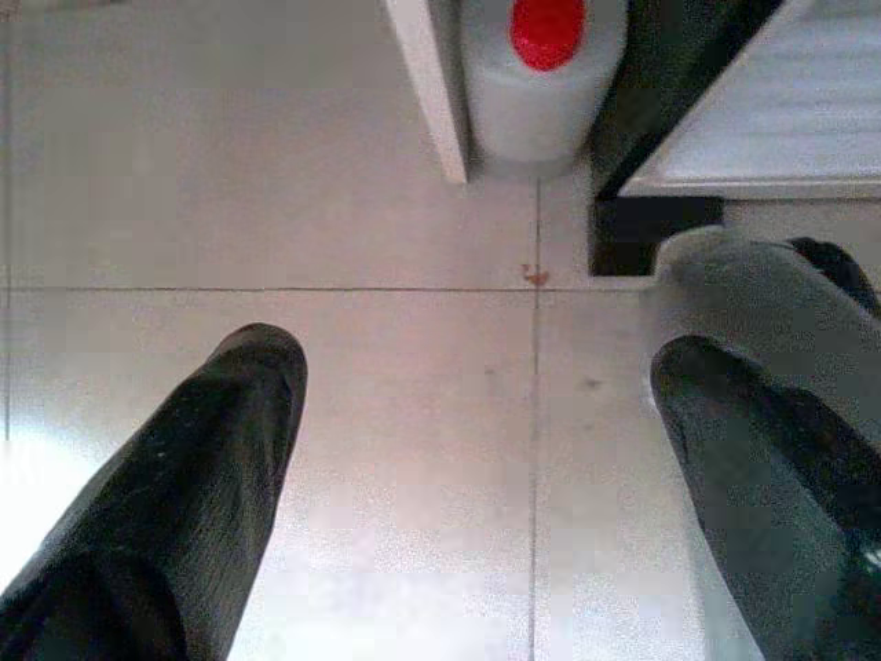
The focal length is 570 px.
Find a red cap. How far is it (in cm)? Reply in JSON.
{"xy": [545, 29], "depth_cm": 32.0}
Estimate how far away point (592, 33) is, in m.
0.335
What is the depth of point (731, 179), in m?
0.439
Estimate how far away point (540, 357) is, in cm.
54.1
